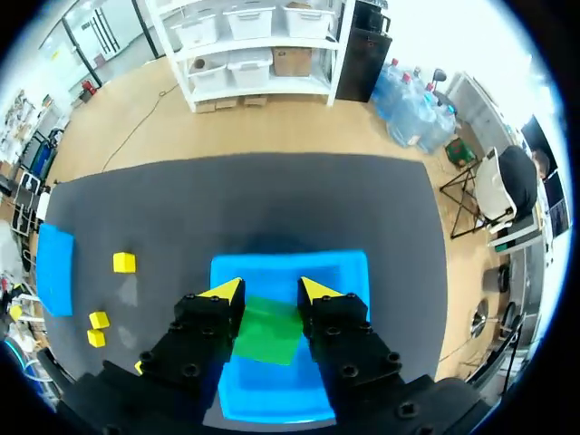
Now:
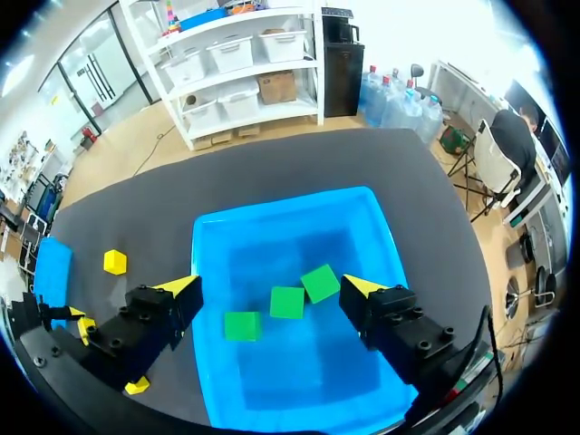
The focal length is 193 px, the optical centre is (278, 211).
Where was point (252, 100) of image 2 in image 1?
[263, 70]
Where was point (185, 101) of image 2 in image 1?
[192, 63]
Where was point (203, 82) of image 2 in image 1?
[214, 46]
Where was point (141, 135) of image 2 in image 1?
[143, 91]
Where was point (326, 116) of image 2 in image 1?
[337, 98]
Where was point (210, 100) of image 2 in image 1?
[220, 64]
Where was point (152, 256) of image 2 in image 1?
[161, 259]
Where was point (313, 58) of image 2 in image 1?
[335, 40]
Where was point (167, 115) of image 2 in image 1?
[171, 73]
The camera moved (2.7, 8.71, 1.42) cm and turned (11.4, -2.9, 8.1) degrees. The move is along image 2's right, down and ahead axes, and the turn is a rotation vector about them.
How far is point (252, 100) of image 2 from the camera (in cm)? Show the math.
In image 1: (263, 70)
Lens distortion: too large to triangulate
Estimated depth ≈ 117.9 cm
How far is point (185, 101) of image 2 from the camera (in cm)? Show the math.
In image 1: (192, 63)
Lens distortion: too large to triangulate
Estimated depth ≈ 109.9 cm
